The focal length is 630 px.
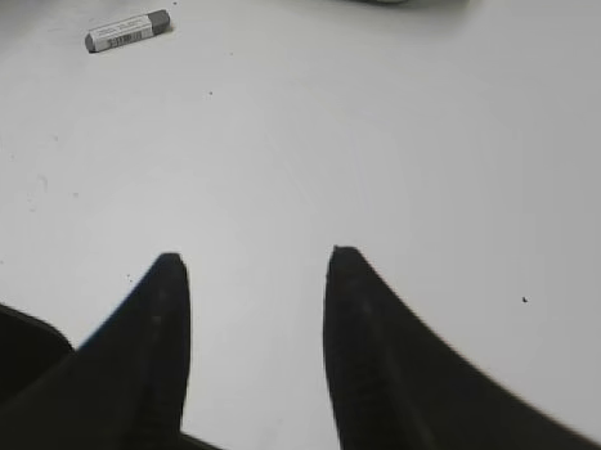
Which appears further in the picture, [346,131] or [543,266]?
[346,131]

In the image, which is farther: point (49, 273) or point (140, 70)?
point (140, 70)

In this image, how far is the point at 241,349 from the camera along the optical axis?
34.9cm

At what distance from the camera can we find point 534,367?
0.355 m

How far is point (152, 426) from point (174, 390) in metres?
0.019

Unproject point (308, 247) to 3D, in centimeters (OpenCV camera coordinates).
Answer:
(0.5, 1.3, 38.2)

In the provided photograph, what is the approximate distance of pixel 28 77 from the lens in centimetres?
43.7

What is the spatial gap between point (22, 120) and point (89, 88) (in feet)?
0.165

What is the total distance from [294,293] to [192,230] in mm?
73

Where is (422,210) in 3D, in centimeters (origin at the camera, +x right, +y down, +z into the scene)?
(7.6, -1.0, 40.0)

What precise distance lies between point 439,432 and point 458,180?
0.359 meters

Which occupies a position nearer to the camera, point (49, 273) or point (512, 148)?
point (49, 273)

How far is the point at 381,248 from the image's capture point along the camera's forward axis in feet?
1.263

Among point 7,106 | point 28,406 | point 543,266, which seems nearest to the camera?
point 28,406

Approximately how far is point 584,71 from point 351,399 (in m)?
0.443

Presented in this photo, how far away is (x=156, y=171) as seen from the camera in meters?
0.403

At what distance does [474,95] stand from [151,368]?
41.1cm

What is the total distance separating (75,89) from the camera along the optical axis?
0.434 metres

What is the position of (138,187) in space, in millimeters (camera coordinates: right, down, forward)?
(-103, -24, 396)

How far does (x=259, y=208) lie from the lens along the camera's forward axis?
0.394 meters

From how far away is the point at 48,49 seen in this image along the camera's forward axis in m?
0.452

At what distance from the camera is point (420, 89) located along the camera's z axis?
17.85 inches

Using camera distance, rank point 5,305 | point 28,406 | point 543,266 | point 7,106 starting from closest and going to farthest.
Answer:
point 28,406, point 5,305, point 543,266, point 7,106
